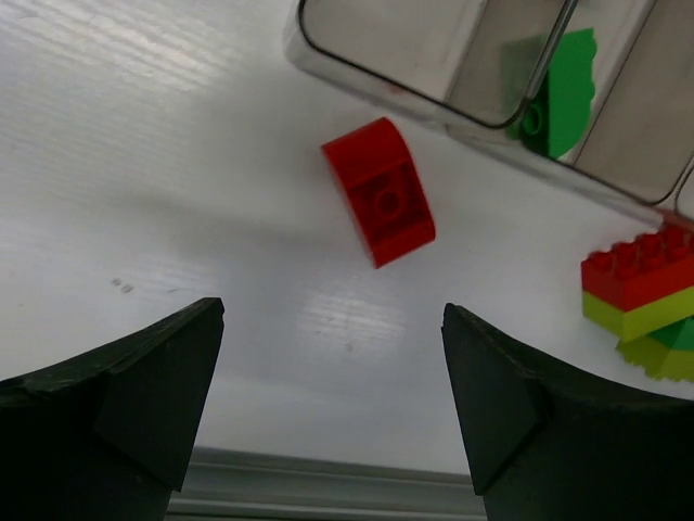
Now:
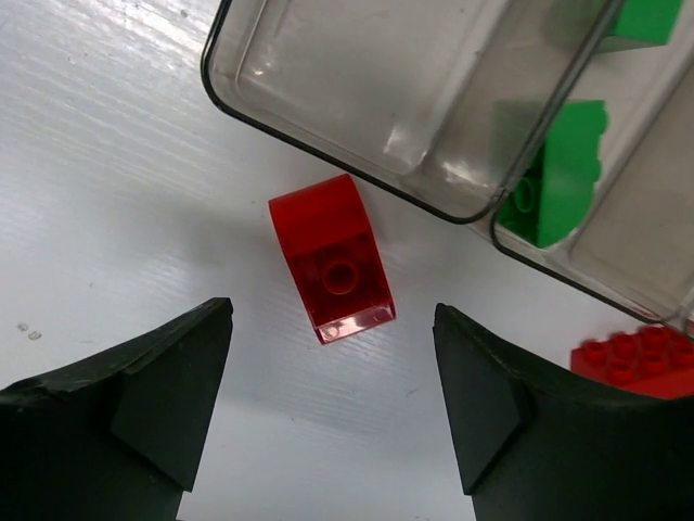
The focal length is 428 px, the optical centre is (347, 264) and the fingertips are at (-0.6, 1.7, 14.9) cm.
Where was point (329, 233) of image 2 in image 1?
[378, 164]
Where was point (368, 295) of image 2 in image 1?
[412, 218]
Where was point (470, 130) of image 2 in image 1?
[480, 72]
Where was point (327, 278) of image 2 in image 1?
[378, 205]
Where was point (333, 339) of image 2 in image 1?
[385, 262]
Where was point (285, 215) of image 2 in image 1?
[341, 153]
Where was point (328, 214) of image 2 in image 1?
[376, 148]
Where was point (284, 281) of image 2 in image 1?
[337, 215]
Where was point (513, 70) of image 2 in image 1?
[512, 16]
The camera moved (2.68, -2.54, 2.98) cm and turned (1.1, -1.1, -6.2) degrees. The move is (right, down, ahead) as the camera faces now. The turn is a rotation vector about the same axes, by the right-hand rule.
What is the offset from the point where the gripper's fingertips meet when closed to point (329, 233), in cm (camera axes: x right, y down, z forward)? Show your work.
Same point in image 1: (378, 164)
Lens distortion: small
Without the rotation = (378, 164) rotated by (-1.1, 1.1, 6.2) degrees = (396, 177)
Disparity in x = 396 − 329 = 67 px
Pixels from centre = 396 − 347 = 49 px
Depth = (focal length × move right − pixels from centre × move ahead) ÷ disparity = (428 × 2.68 − 49 × 2.98) ÷ 67 = (1147.04 − 146.02) ÷ 67 = 1001.02 ÷ 67 = 14.9 cm
Right of the camera = (x − centre x) × depth ÷ focal length = (329 − 347) × 14.9 ÷ 428 = -0.6 cm
Down from the camera = (y − centre y) × depth ÷ focal length = (233 − 264) × 14.9 ÷ 428 = -1.1 cm
Offset = (right, down, depth) − fingertips = (-0.6, -1.1, 14.9) − (-0.6, 1.7, 14.9) = (0.0, -2.8, 0.0) cm
If I closed now, would that point be between the fingertips? no
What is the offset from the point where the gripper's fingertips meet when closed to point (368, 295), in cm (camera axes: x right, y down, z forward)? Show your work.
Same point in image 1: (412, 218)
Lens distortion: small
Without the rotation = (412, 218) rotated by (-1.1, 1.1, 6.2) degrees = (424, 234)
Disparity in y = 234 − 295 = -61 px
Pixels from centre = 234 − 264 = -30 px
Depth = (focal length × move down − pixels from centre × move ahead) ÷ disparity = (428 × (-2.54) − (-30) × 2.98) ÷ (-61) = (-1087.12 − (-89.4)) ÷ (-61) = -997.72 ÷ (-61) = 16.4 cm
Right of the camera = (x − centre x) × depth ÷ focal length = (368 − 347) × 16.4 ÷ 428 = 0.8 cm
Down from the camera = (y − centre y) × depth ÷ focal length = (295 − 264) × 16.4 ÷ 428 = 1.2 cm
Offset = (right, down, depth) − fingertips = (0.8, 1.2, 16.4) − (-0.6, 1.7, 14.9) = (1.4, -0.5, 1.5) cm
If I closed now, would that point be between the fingertips? maybe
